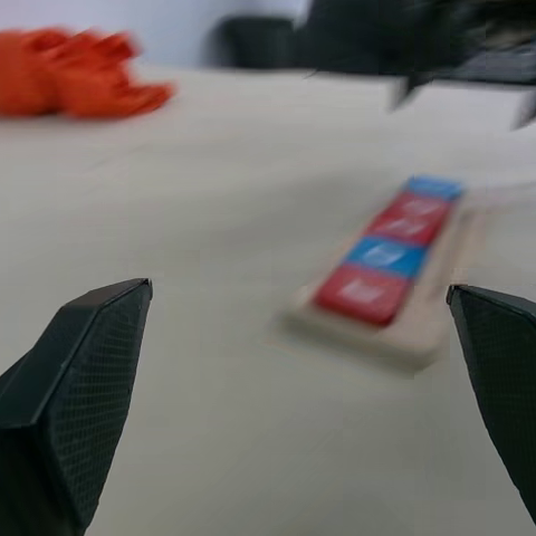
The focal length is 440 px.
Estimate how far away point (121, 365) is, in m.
0.079
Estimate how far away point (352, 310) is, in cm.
17.0
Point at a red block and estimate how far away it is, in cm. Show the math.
Location: (364, 295)
Opposite edges: (323, 283), (401, 305)
Apparent size = √((401 - 323)² + (305 - 283)²) = 81 px
Actual size ≈ 3.2 cm
Depth = focal length · actual size / apparent size = 440 · 3.2 / 81 = 17.4 cm
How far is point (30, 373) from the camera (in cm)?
6.1
